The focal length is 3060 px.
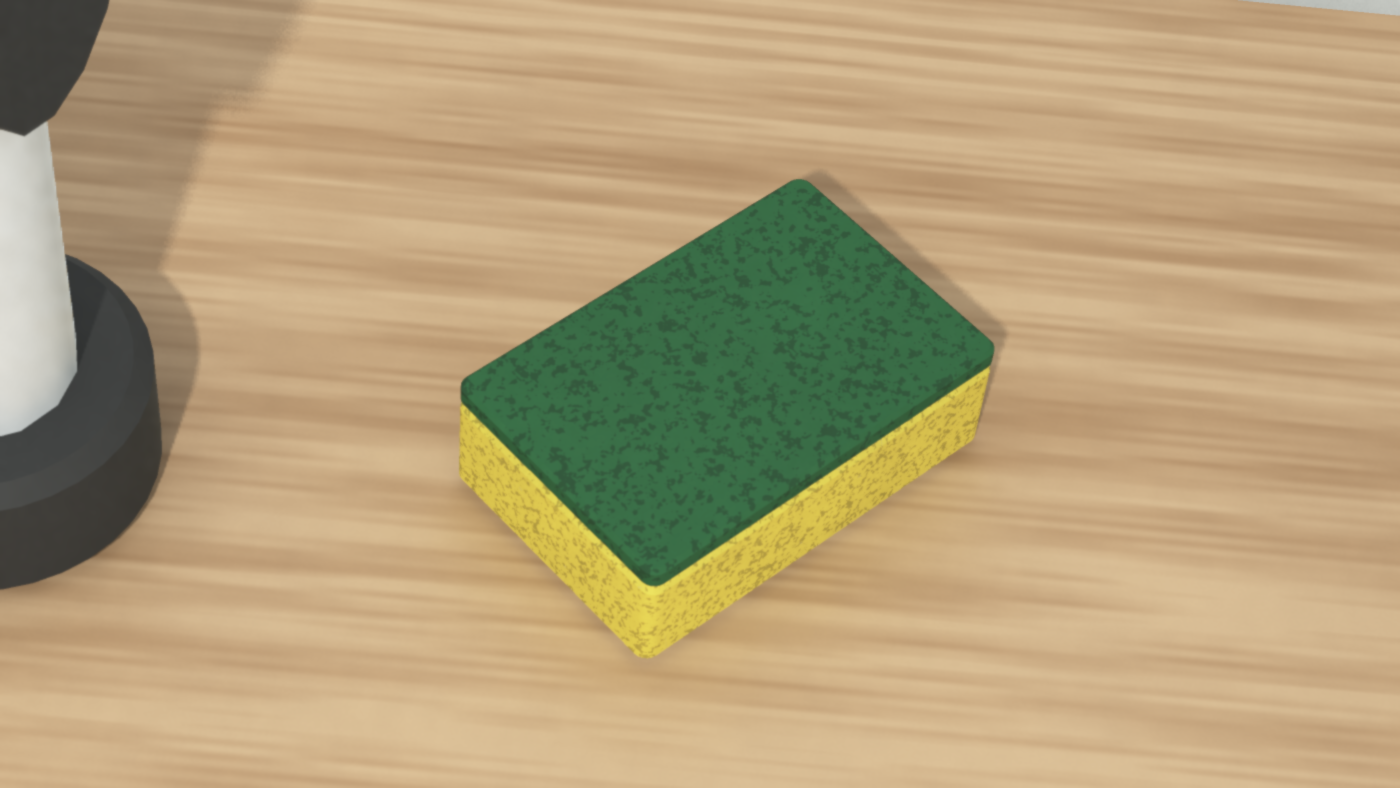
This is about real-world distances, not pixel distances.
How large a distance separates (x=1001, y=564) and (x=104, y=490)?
0.638 ft

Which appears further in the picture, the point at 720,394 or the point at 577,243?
the point at 577,243

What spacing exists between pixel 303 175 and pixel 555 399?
0.379ft

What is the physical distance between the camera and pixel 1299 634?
2.188 feet

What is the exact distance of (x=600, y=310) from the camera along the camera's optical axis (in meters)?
0.667

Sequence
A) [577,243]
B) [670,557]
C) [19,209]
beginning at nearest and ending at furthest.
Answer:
[19,209] → [670,557] → [577,243]

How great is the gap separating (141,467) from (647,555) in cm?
11.3

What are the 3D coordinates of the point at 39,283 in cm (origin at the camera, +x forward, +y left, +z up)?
(60.7, 13.1, 2.2)

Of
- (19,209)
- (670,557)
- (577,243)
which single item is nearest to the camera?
(19,209)

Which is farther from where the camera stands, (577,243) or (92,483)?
(577,243)

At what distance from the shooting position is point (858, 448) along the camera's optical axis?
651 millimetres

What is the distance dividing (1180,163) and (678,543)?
0.196 m

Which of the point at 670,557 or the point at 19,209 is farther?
the point at 670,557

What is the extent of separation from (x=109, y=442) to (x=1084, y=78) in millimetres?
273

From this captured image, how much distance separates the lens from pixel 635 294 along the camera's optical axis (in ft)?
2.199

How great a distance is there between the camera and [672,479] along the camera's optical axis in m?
0.639

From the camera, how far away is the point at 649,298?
2.197ft

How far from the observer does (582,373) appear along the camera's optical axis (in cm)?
65.5

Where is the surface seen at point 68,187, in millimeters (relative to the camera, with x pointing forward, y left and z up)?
(722, 149, 49)

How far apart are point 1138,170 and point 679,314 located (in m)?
0.145

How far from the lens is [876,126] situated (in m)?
0.754

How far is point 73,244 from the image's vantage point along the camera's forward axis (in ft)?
2.333

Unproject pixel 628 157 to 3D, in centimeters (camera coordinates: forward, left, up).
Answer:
(74.1, 1.7, 5.7)
